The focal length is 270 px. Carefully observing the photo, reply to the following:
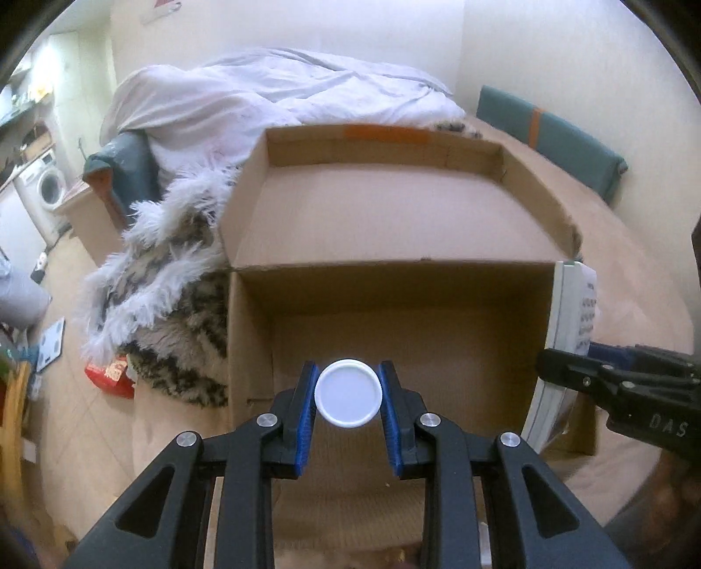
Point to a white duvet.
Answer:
(263, 96)

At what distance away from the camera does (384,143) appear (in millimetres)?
266

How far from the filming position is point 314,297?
0.210 metres

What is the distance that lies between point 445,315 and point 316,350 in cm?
13.5

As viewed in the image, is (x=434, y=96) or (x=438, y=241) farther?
(x=434, y=96)

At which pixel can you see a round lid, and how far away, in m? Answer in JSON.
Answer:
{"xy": [348, 392], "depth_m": 0.089}

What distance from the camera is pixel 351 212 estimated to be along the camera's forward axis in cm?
20.3

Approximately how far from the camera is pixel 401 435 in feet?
0.233

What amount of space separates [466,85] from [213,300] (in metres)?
1.865

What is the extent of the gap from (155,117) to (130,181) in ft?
0.434

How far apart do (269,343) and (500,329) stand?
0.242 meters

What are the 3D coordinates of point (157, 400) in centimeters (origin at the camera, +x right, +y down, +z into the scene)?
(-21.9, 11.8, 23.5)

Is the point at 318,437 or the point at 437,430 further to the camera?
the point at 318,437

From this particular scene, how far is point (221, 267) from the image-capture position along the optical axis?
0.731ft

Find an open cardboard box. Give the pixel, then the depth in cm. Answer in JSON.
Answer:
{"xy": [394, 264], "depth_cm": 16.9}

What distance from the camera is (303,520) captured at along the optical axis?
14.6cm

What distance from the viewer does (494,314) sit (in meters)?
0.269

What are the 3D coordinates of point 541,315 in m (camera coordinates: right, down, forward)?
(0.201, 0.019, 0.229)

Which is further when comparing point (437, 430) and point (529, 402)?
point (529, 402)

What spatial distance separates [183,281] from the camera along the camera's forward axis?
20.8 cm
